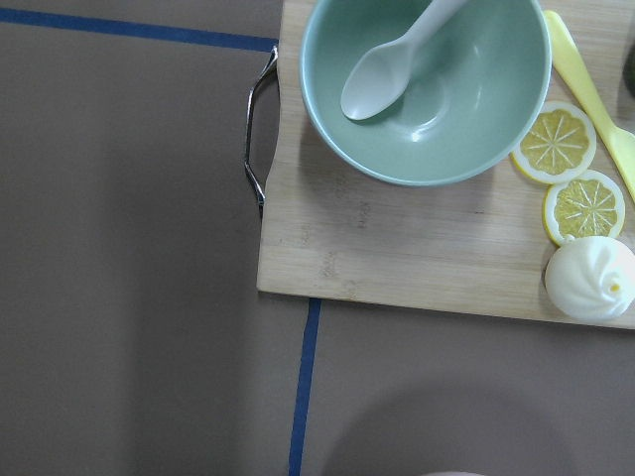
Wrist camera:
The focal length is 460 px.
<question>What's the distance from my viewpoint to the surface at (x=58, y=329)? Measure in centimetres. Leave out the unit.</question>
<answer>34.3</answer>
<question>From this vantage point, how far off is the surface at (x=62, y=94)? Measure in centimetres. Leave out the unit.</question>
<answer>33.4</answer>
<question>From this vantage point, how far off is the green bowl at (x=426, y=88)? Measure in centimetres. Leave out the unit.</question>
<answer>30.8</answer>
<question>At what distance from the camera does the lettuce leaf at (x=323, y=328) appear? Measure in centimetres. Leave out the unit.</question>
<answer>Not in this picture</answer>
<question>In this image, is the wooden board at (x=397, y=248) over 80cm away from the camera? Write 1 for yes and 0 for no.</question>
<answer>0</answer>
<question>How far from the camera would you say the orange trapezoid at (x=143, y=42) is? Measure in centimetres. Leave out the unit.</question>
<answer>No orange trapezoid in this image</answer>
